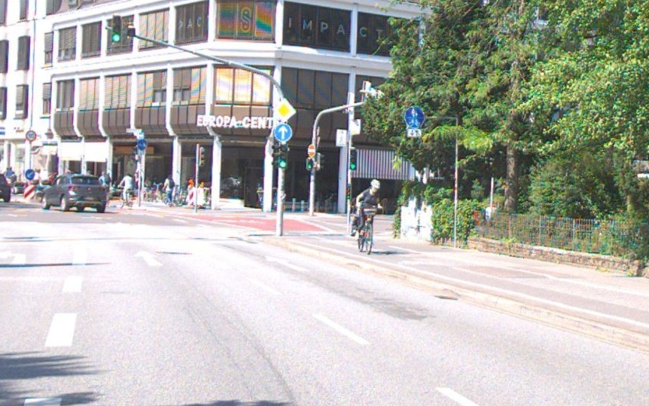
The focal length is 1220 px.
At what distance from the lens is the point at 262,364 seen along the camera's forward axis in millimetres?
11029

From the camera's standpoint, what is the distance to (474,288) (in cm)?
1975

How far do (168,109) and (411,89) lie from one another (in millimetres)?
31984

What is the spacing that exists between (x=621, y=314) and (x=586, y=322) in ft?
3.09

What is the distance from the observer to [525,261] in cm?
2736

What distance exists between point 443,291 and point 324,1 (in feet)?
152

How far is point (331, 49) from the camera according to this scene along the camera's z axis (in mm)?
65699

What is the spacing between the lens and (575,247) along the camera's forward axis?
2708 centimetres

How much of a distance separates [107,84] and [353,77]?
706 inches

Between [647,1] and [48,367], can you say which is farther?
[647,1]

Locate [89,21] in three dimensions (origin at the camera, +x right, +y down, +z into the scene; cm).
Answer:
(-1474, -1092, 7823)

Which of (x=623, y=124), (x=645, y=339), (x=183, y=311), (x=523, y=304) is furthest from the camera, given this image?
(x=623, y=124)

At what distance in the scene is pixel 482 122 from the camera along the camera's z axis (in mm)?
34550

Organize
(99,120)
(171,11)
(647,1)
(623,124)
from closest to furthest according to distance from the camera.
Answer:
(647,1) < (623,124) < (171,11) < (99,120)

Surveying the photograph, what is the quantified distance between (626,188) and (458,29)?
13422 mm

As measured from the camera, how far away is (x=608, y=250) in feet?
83.4

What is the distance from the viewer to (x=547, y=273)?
23.1 m

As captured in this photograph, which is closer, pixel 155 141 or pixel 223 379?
pixel 223 379

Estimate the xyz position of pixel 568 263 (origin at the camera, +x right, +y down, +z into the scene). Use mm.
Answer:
(5459, 1290, 26901)

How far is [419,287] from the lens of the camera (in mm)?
21569

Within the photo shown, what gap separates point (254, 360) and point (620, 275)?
45.2 ft

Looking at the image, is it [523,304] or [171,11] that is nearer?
[523,304]

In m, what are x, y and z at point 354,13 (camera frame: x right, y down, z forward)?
(1.63, -9.80, 66.25)
